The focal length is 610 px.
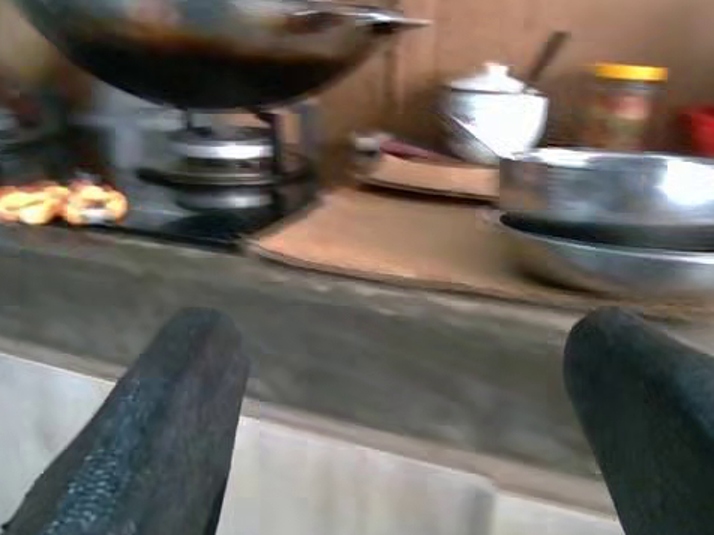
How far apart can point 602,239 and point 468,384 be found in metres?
0.099

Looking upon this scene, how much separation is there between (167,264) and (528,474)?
0.788 ft

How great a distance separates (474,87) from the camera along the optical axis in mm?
683

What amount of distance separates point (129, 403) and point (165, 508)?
0.040 ft

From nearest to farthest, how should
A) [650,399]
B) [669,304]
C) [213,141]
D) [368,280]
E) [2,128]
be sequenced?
[650,399]
[669,304]
[368,280]
[213,141]
[2,128]

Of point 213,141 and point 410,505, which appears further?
point 213,141

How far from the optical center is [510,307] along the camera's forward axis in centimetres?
31.5

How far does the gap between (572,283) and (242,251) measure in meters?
0.198

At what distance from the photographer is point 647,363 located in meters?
0.080

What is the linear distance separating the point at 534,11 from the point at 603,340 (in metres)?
0.742

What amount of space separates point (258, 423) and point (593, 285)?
0.212 metres

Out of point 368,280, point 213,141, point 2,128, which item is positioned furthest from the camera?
point 2,128

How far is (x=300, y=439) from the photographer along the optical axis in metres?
0.369

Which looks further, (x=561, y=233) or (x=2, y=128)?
(x=2, y=128)

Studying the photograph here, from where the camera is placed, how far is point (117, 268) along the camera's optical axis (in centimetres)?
38.0

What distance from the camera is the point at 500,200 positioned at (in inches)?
13.83

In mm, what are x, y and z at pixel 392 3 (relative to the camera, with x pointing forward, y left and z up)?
(800, -45, 345)

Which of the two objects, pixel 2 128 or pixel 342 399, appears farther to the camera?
pixel 2 128

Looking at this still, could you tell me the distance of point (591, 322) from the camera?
97mm

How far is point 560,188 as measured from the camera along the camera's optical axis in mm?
312

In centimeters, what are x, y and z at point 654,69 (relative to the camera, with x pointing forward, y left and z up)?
(64.2, -31.2, 20.8)

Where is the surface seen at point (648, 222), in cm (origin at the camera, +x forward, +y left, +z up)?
(29.5, -14.0, 2.2)

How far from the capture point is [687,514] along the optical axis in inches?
2.70
